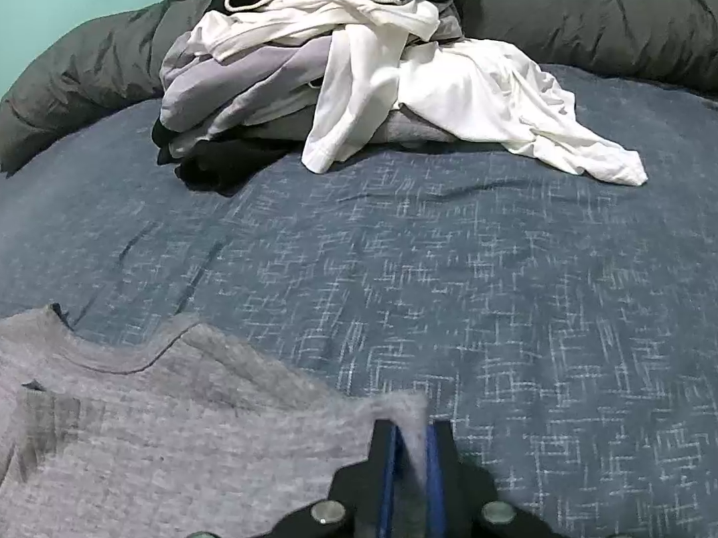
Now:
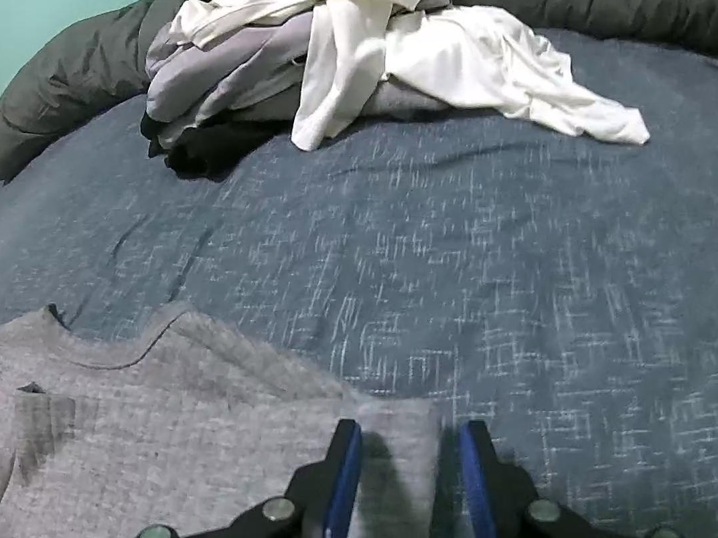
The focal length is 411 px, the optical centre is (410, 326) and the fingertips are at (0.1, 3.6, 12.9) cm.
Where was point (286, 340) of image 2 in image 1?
[294, 359]
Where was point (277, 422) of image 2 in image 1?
[286, 429]
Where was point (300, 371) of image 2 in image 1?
[309, 388]
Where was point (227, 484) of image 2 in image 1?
[234, 488]
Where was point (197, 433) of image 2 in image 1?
[203, 440]
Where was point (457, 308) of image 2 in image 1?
[460, 337]
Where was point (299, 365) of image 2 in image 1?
[308, 382]
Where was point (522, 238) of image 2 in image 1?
[522, 273]
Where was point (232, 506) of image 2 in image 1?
[238, 509]
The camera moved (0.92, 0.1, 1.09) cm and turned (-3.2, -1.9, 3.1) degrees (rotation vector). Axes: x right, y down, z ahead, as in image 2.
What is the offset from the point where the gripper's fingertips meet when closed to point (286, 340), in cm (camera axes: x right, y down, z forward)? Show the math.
In image 1: (294, 359)
Lens distortion: small
Without the rotation = (294, 359) rotated by (3.2, 1.9, -3.1) degrees = (310, 342)
Shift in x = 310 - 286 = 24 px
Pixels from centre = 310 - 410 = -100 px
Depth = (focal length * move right - pixels from centre * move ahead) / shift = (411 * 0.92 - (-100) * 1.09) / 24 = (378.12 - (-109)) / 24 = 487.12 / 24 = 20.3 cm
Right of the camera: about -6.3 cm
Down from the camera: about 0.7 cm
Offset = (right, down, depth) - fingertips = (-6.3, 0.7, 20.3) - (0.1, 3.6, 12.9) = (-6.4, -2.9, 7.4) cm
Between the fingers? no
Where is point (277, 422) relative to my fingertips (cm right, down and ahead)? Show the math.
In image 1: (286, 429)
Lens distortion: small
Without the rotation = (286, 429) rotated by (3.2, 1.9, -3.1) degrees = (307, 410)
Shift in x = 307 - 277 = 30 px
Pixels from centre = 307 - 410 = -103 px
Depth = (focal length * move right - pixels from centre * move ahead) / shift = (411 * 0.92 - (-103) * 1.09) / 30 = (378.12 - (-112.27)) / 30 = 490.39 / 30 = 16.3 cm
Right of the camera: about -5.6 cm
Down from the camera: about 4.0 cm
Offset = (right, down, depth) - fingertips = (-5.6, 4.0, 16.3) - (0.1, 3.6, 12.9) = (-5.7, 0.4, 3.4) cm
Between the fingers? no
